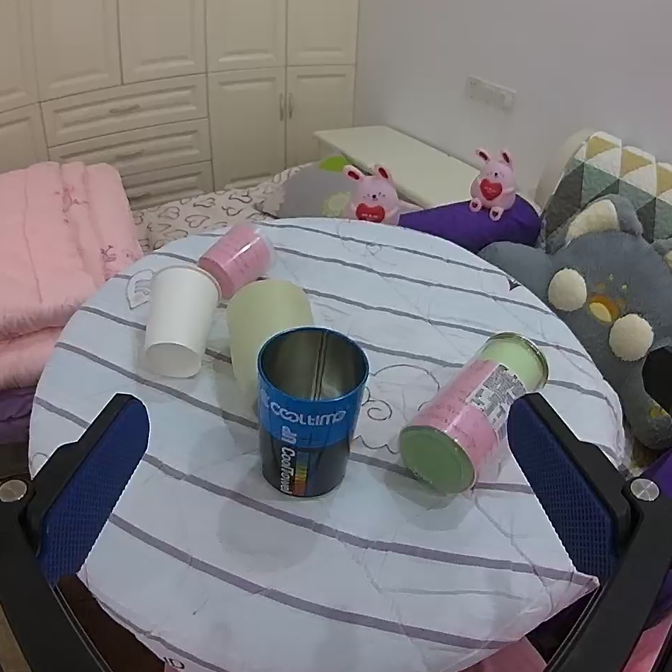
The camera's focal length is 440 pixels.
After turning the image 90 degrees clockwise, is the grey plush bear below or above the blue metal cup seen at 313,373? below
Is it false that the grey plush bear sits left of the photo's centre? yes
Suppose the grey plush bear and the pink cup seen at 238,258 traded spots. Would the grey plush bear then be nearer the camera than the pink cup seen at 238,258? yes
